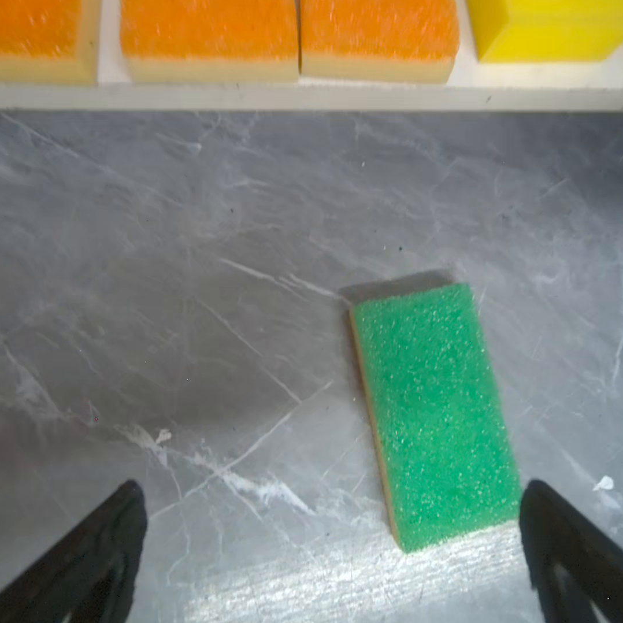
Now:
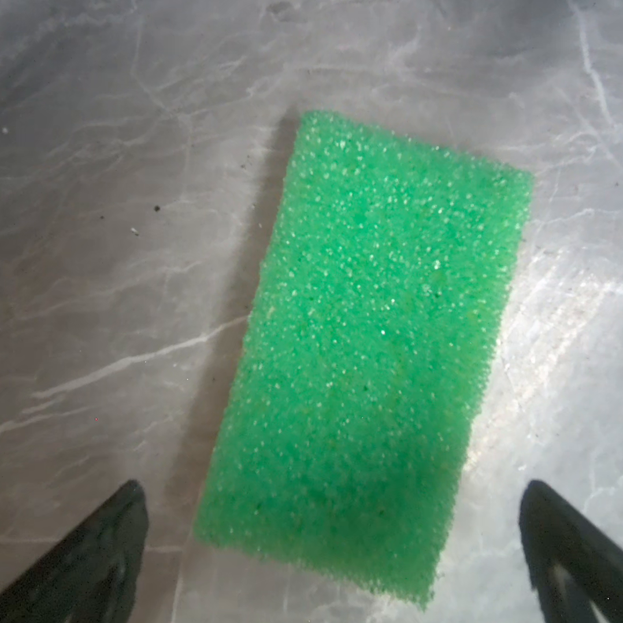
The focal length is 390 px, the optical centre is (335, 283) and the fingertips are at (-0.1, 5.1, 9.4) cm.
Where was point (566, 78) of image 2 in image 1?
[605, 351]
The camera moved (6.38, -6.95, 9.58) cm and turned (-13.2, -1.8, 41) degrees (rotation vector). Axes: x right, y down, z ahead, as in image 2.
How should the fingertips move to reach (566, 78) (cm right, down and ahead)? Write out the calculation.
Match in image 1: (605, 351)
Lens distortion: small, but non-square pixels can throw off triangulation
Depth by eye ≈ 12.9 cm
Right of the camera ≈ 7.7 cm
Down from the camera ≈ -6.4 cm
Offset = (right, down, depth) - fingertips = (7.7, -6.4, 12.9) - (-0.1, 5.1, 9.4) = (7.8, -11.5, 3.5) cm
Between the fingers? no
